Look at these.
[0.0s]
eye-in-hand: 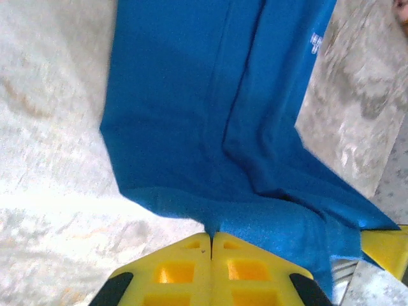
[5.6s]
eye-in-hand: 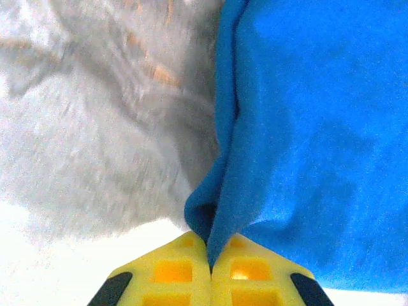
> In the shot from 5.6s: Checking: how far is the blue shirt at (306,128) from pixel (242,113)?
about 1.5 in
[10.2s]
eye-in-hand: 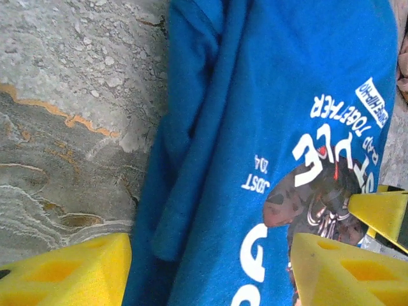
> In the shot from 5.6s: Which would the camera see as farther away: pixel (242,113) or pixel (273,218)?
pixel (273,218)
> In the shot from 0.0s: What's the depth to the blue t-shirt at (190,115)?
about 9.2 in
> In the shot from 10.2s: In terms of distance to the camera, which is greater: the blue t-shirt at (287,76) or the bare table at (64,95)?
the blue t-shirt
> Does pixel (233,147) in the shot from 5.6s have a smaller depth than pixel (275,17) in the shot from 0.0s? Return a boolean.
true
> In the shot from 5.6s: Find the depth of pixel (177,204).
about 4.0 in
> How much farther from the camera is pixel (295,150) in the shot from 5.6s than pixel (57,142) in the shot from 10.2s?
0.9 in
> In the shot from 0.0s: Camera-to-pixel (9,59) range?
about 5.9 in
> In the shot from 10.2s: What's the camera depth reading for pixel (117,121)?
about 3.9 in
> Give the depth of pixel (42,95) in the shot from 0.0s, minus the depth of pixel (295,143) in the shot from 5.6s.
2.2 in
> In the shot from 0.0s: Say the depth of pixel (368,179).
about 21.7 in
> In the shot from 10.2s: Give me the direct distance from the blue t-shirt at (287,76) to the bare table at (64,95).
about 4.0 in
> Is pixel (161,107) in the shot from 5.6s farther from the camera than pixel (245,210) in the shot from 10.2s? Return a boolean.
false
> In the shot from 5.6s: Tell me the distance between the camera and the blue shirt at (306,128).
about 4.3 in
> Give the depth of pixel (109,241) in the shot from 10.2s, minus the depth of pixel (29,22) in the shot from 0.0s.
-2.7 in
